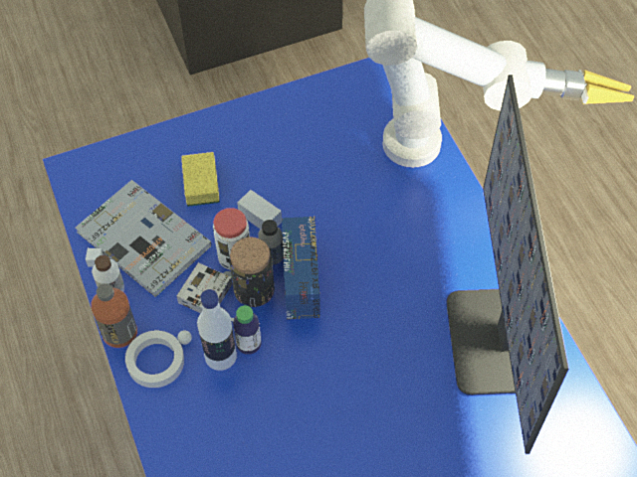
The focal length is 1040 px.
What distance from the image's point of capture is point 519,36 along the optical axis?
3.43m

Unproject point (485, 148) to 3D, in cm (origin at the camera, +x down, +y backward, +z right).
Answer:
(-27.6, -318.3, 51.0)

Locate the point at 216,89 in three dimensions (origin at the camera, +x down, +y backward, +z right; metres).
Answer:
(-0.475, -3.315, -0.325)

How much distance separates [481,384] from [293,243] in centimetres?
44.1

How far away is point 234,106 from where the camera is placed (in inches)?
90.45

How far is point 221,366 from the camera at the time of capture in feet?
6.37

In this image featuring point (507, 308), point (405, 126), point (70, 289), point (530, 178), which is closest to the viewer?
point (530, 178)

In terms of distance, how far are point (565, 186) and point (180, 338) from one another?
1553 millimetres

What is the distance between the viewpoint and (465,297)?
2.02m

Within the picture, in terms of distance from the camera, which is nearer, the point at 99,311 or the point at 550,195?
the point at 99,311

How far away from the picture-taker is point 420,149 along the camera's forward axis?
2187 millimetres

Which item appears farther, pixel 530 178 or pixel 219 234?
pixel 219 234

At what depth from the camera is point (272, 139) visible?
2.25 metres

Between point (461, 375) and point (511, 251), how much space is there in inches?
11.30

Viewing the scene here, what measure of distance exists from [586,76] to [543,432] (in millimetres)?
722

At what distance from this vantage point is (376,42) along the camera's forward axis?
6.206 feet

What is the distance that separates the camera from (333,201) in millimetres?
2161
